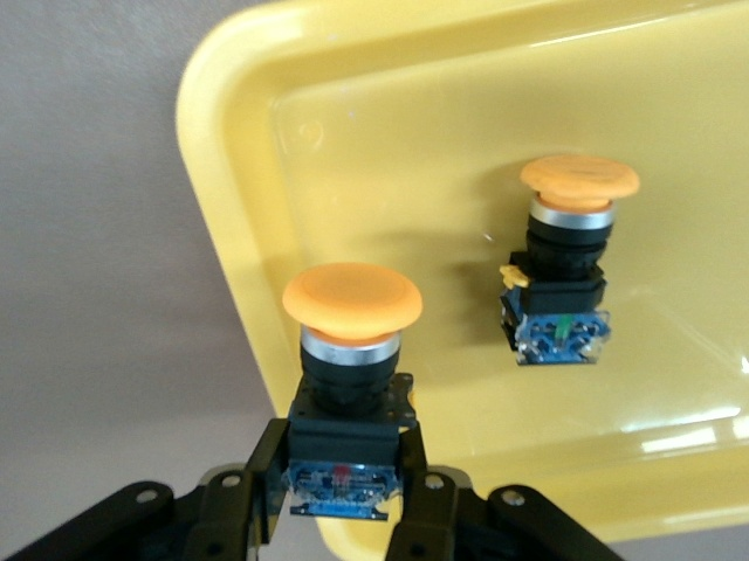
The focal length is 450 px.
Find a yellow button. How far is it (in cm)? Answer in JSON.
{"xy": [355, 304], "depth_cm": 12.3}
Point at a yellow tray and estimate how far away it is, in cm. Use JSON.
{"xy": [355, 129], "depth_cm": 17.1}
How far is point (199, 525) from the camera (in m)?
0.097
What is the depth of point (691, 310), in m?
0.212
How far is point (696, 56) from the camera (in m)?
0.164
